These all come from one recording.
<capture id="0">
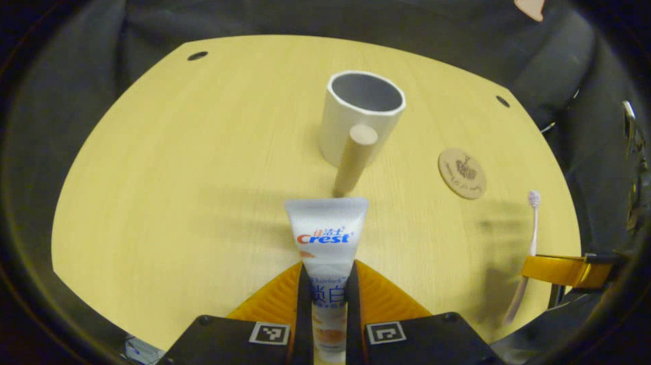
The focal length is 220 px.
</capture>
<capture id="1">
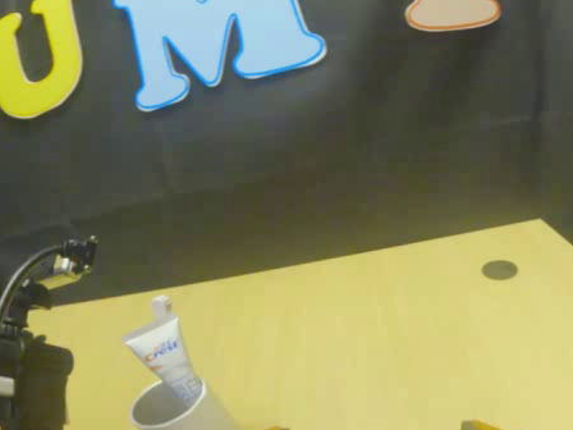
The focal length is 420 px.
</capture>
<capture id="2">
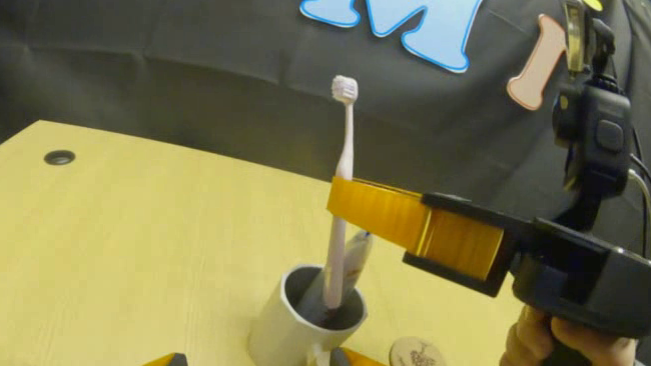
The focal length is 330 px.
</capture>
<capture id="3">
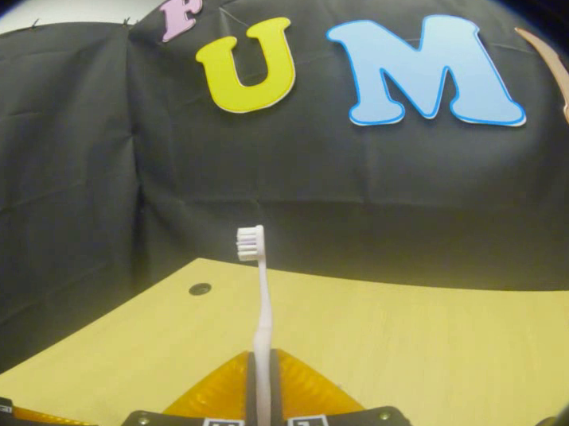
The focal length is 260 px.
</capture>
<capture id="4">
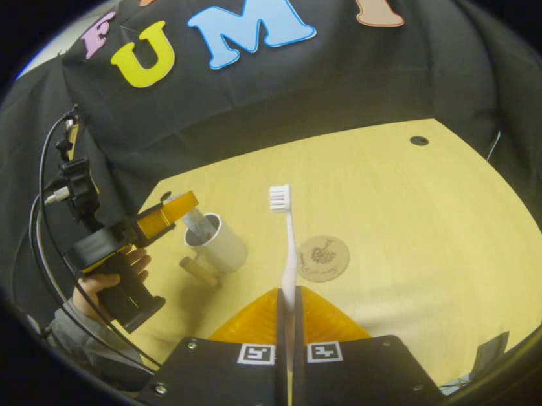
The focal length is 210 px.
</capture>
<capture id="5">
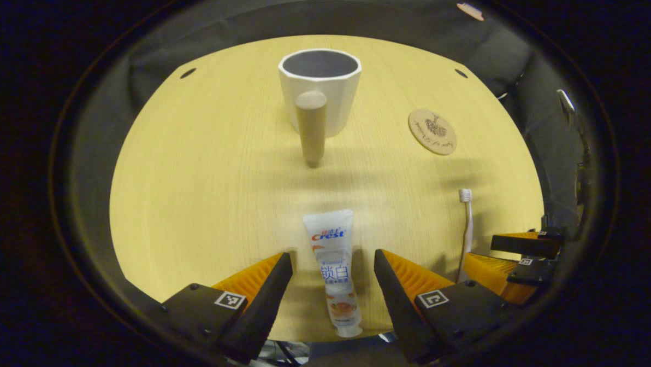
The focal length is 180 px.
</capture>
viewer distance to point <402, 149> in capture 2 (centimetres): 76.3
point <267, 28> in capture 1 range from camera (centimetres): 61.2
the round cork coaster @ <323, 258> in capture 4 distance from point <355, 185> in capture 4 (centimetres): 20.4
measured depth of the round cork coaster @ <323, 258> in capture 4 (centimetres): 31.3
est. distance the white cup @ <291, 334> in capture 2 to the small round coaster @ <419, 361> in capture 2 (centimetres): 21.6
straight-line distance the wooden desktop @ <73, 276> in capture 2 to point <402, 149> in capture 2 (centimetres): 71.6
